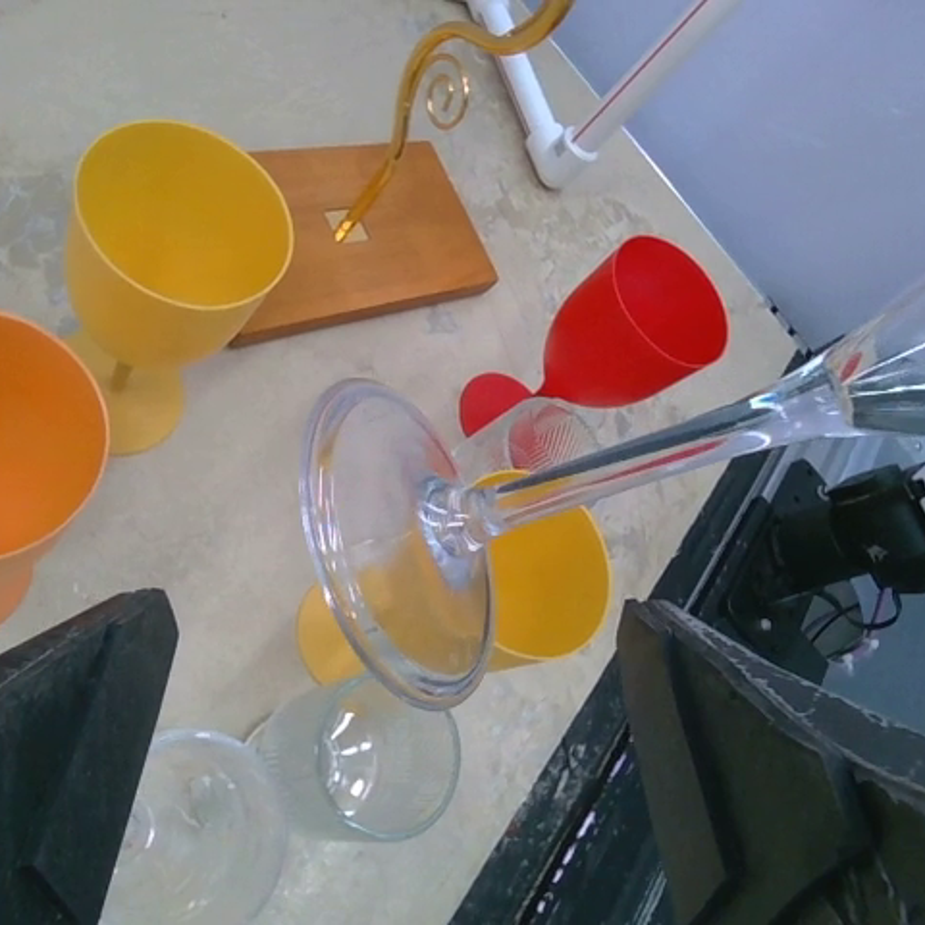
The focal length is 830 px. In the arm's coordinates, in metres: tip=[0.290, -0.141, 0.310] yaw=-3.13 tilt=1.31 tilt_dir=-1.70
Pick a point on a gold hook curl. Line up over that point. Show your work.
Gold hook curl: at (503, 43)
Where the gripper would land: (103, 756)
Error right in the image ~ 0.100 m
Error up in the image ~ 0.316 m
Image right, in the arm's axes = (cos(yaw), sin(yaw)) = (cos(-3.13), sin(-3.13)) = (-1.000, -0.012)
Image up, in the arm's axes = (-sin(yaw), cos(yaw)) = (0.012, -1.000)
Move = error right * image right + error up * image up = 0.100 * (-1.000, -0.012) + 0.316 * (0.012, -1.000) = (-0.096, -0.317) m
Goal = tip + move = (0.290, -0.141) + (-0.096, -0.317) = (0.194, -0.458) m
Length of the move = sqrt((-0.096)**2 + (-0.317)**2) = 0.331 m
Lined up to begin with (within 0.02 m)? 0.331 >= 0.02, so no
